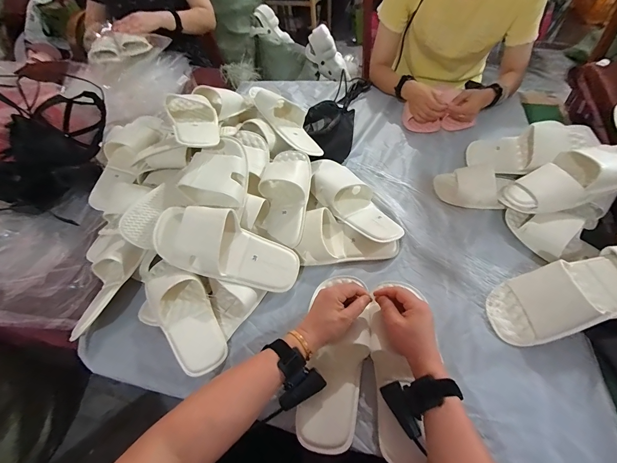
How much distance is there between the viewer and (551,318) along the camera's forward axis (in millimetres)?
469

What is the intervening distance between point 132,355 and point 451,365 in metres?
0.568

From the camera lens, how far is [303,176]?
636 millimetres

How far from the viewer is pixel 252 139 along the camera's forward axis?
27.53 inches

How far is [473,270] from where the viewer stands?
0.569m

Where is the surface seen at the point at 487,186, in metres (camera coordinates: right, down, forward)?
(0.380, -0.096, 0.645)

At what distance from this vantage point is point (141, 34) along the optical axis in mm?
1128

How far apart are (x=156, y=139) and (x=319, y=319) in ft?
1.931

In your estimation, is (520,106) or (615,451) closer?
(615,451)

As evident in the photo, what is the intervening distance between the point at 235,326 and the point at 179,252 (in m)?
0.166

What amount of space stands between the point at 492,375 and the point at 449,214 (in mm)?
313

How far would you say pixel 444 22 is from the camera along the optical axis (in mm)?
868

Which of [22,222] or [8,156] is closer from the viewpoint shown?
[22,222]

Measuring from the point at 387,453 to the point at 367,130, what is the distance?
2.395ft

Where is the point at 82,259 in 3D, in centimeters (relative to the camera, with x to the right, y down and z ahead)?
(-50.0, 6.2, 67.3)

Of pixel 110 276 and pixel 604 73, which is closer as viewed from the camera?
pixel 110 276

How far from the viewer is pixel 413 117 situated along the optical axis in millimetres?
819

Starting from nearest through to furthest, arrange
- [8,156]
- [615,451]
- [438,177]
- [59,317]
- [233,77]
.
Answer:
[615,451] → [59,317] → [438,177] → [8,156] → [233,77]

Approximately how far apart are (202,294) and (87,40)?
42.57 inches

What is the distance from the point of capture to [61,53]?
1874 mm

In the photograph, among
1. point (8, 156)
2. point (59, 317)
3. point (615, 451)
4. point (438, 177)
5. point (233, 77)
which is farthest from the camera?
point (233, 77)

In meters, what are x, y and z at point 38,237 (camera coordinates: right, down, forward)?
(-0.615, 0.015, 0.691)

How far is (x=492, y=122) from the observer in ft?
2.687
